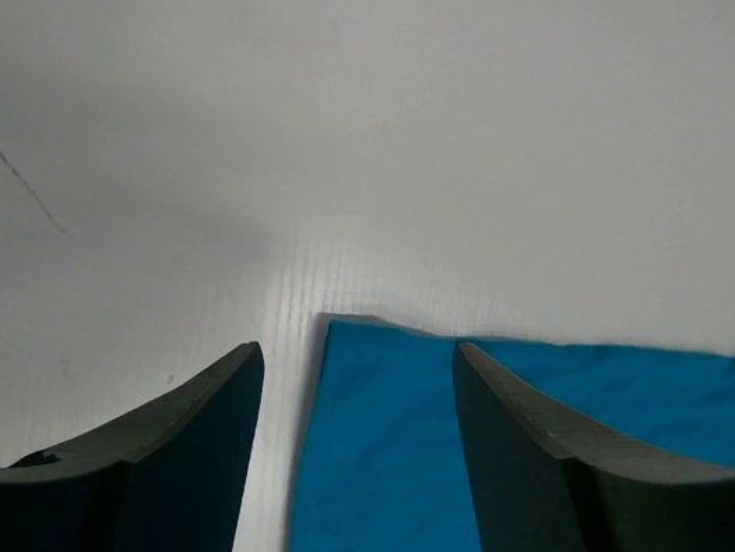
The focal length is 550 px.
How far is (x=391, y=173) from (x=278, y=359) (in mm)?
89

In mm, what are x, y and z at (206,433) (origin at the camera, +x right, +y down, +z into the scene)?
(-30, 29, 100)

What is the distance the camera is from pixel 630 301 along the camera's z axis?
299 mm

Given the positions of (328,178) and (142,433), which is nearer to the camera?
(142,433)

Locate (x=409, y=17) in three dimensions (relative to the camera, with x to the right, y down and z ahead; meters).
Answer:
(0.017, -0.103, 0.220)

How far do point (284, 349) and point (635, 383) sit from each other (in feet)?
0.692

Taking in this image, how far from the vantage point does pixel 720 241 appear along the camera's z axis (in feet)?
1.062

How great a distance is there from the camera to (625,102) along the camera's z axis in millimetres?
275

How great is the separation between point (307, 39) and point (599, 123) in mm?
152

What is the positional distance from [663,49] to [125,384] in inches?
11.66

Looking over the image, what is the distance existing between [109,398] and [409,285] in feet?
0.415

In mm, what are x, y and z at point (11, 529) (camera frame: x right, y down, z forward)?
(-33, 23, 49)

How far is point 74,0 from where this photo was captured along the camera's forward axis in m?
0.172

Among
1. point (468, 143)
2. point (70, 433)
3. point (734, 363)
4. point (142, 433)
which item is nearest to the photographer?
point (142, 433)

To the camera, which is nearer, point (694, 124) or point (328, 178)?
point (328, 178)

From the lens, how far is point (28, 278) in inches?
6.99

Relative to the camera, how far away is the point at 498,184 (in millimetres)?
250

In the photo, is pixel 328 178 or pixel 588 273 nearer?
pixel 328 178

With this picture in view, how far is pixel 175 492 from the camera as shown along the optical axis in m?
0.084

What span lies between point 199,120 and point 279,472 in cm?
14.3

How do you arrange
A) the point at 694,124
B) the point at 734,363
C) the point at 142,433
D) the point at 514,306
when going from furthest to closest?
the point at 734,363
the point at 694,124
the point at 514,306
the point at 142,433

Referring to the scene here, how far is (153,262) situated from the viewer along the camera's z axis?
0.634 feet

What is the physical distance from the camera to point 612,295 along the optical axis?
0.292m
